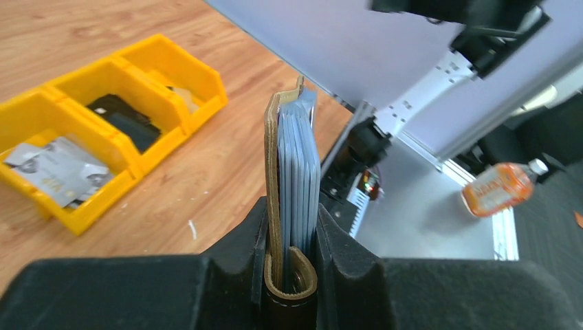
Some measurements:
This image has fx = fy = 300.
Is the orange bottle near (498, 186) neither right of the centre nor in the exact middle of the photo?
no
Sliding the orange bottle near (498, 186) straight sideways out of the frame, which way is the shorter trip, left or right?
right
